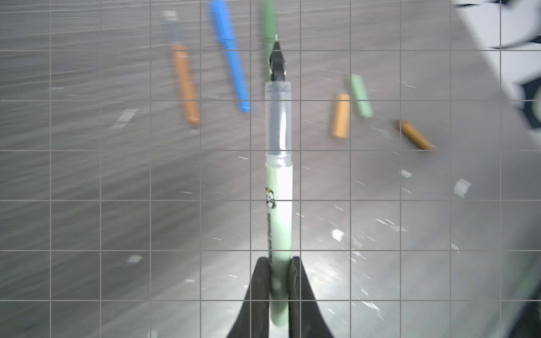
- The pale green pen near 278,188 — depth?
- Approx. 3.1 in.
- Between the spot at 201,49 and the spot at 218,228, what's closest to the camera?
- The spot at 218,228.
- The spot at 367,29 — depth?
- Approx. 12.3 in.
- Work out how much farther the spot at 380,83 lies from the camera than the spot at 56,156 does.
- Approx. 5.4 in.
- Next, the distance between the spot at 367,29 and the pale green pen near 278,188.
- Approx. 13.7 in.
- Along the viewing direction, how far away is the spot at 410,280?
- Approx. 8.9 in.
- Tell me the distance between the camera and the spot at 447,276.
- Approx. 9.6 in.
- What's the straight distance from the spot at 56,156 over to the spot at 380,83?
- Approx. 15.0 in.
